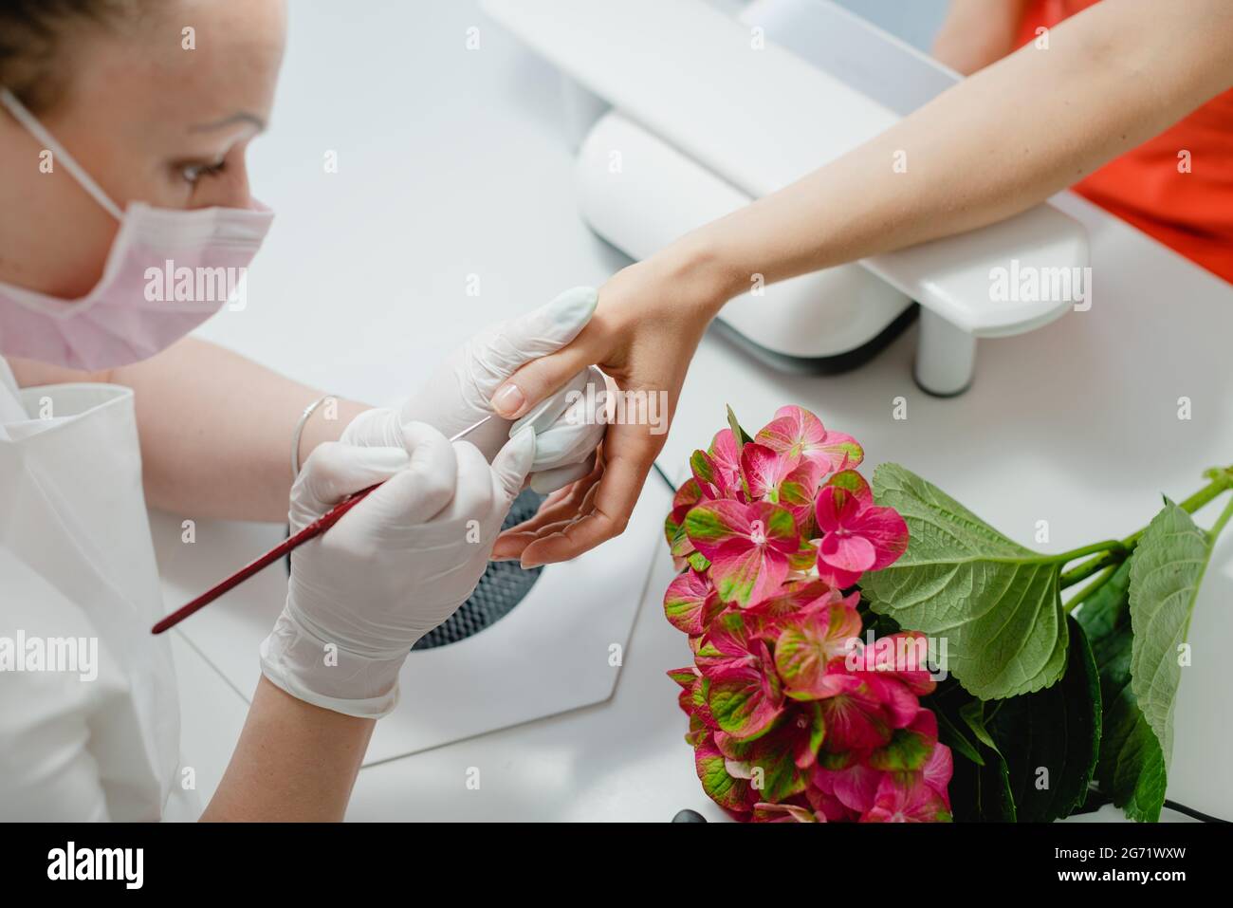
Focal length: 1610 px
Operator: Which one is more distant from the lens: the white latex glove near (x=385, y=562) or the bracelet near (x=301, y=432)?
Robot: The bracelet
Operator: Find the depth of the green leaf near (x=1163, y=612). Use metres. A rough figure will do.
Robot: 0.73 m
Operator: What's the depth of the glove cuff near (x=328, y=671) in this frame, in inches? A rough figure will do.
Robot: 31 in
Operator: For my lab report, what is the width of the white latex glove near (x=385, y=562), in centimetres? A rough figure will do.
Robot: 9 cm
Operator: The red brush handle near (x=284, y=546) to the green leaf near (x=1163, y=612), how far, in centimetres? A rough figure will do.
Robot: 40 cm
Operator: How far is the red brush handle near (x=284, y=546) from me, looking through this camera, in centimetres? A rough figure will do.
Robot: 72 cm
